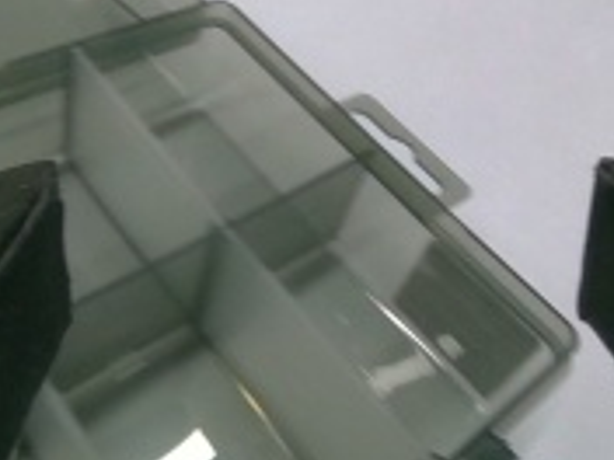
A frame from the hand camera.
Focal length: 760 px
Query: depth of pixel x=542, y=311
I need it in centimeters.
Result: 16.9 cm.
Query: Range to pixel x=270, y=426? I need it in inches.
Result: 7.0 in.
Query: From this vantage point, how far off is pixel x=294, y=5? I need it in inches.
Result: 11.1 in.
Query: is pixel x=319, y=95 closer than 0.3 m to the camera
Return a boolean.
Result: True
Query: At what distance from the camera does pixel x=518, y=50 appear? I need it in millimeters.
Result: 300 mm.
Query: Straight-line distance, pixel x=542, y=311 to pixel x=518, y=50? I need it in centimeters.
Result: 16.2 cm.
